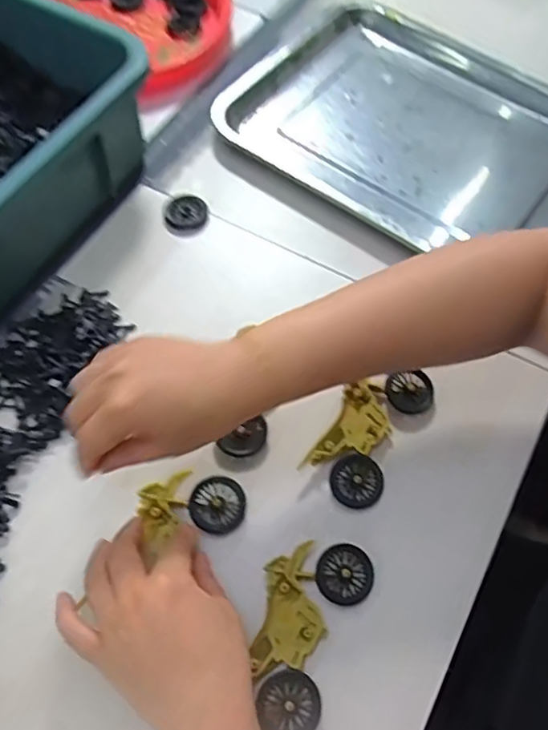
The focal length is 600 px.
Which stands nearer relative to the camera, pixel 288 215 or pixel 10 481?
pixel 10 481

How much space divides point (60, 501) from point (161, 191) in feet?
0.942

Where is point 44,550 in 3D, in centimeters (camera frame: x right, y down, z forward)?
(-15.0, 12.2, 39.8)

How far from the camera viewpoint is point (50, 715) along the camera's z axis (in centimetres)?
34.6

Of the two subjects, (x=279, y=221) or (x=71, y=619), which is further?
(x=279, y=221)

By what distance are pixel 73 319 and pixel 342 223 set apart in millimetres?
240

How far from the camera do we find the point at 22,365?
0.458 m

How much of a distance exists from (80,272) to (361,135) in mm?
296

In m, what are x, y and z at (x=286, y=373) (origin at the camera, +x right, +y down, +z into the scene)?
(0.007, 0.005, 0.343)

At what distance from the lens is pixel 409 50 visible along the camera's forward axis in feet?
2.131

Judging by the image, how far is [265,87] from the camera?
59.9 centimetres

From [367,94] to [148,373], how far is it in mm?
432

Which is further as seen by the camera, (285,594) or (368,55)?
(368,55)

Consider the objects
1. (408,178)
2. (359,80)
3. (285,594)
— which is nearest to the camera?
(285,594)

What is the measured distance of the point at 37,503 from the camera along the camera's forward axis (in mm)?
413

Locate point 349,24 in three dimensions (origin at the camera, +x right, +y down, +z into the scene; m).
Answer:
(0.081, -0.361, 0.657)

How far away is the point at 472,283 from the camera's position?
0.347 meters

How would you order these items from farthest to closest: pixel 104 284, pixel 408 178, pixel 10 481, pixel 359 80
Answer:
1. pixel 359 80
2. pixel 408 178
3. pixel 104 284
4. pixel 10 481

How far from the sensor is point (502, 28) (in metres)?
0.912

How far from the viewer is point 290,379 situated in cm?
34.3

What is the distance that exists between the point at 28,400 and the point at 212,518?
0.164 metres

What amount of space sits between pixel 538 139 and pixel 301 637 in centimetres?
50.8

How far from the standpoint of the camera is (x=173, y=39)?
2.122ft
